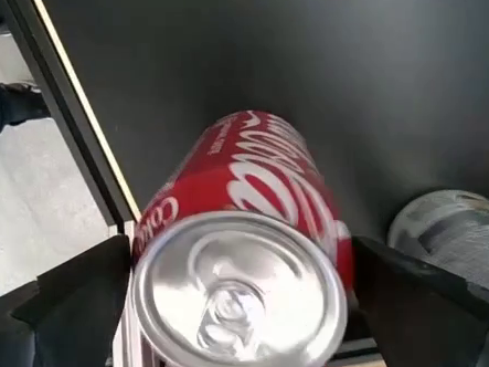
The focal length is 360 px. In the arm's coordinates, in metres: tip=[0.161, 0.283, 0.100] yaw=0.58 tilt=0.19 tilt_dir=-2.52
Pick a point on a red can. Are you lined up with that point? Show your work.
Red can: pixel (251, 266)
Where the gripper would land: (241, 252)
Offset right in the picture ≈ 0.004 m
Offset up in the picture ≈ 0.012 m (as if seen from straight overhead; perspective puts the point's pixel below the landing spot)
Picture right, in the arm's axes = (cos(yaw), sin(yaw)) = (cos(0.58), sin(0.58)) = (0.836, 0.548)
Picture up, in the arm's axes = (-sin(yaw), cos(yaw)) = (-0.548, 0.836)
Move = offset right · picture right + offset up · picture up = 0.004 · (0.836, 0.548) + 0.012 · (-0.548, 0.836) = (-0.003, 0.012) m
New position = tip + move = (0.161, 0.283) + (-0.003, 0.012) = (0.158, 0.295) m
Distance to move = √((-0.003)² + 0.012²) = 0.012 m
Lined up (within 0.02 m)? 0.012 < 0.02, so yes
